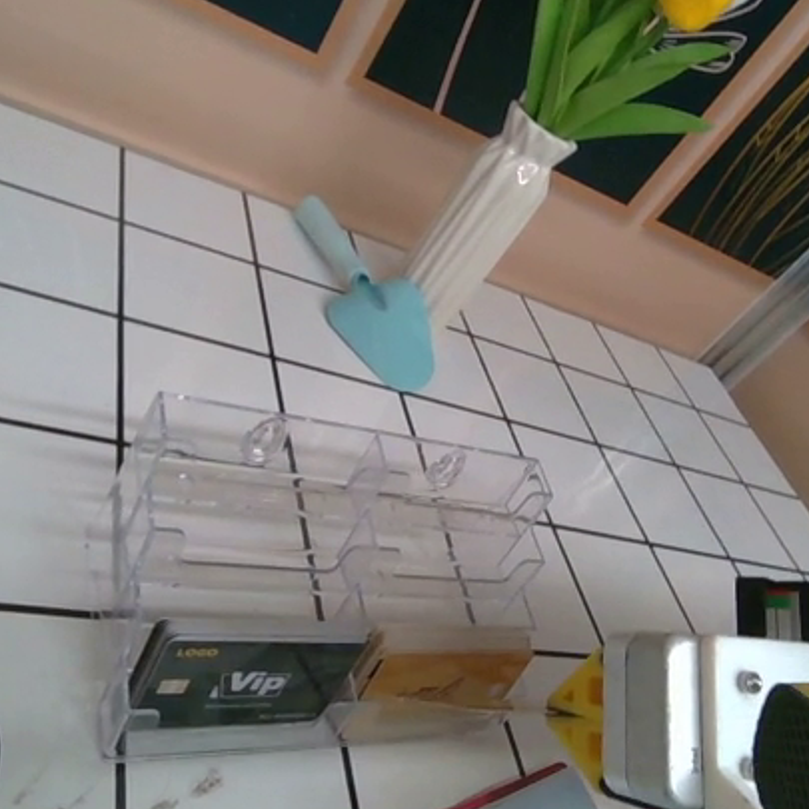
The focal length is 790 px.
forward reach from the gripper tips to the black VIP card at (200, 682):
15.5 cm.
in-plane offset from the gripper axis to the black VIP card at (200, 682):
Left by 6.4 cm, down by 14.4 cm.
